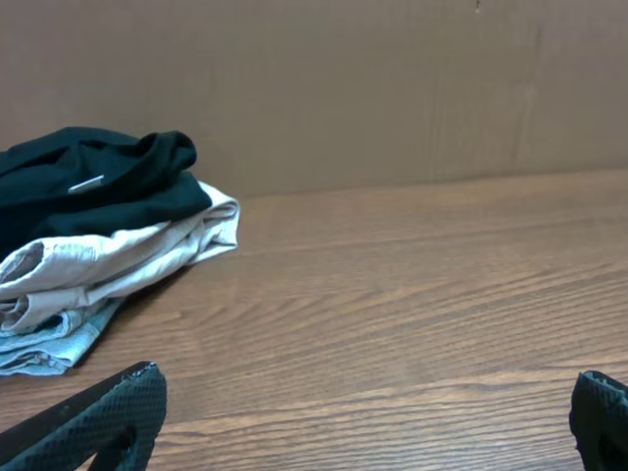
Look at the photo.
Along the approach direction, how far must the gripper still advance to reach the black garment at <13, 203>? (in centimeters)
22.5 cm.
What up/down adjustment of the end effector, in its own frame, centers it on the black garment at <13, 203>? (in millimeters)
46 mm down.
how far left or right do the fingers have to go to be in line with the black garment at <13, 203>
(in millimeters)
271 mm left.
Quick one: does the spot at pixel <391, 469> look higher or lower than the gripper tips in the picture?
Lower.
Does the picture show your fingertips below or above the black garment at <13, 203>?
Below.
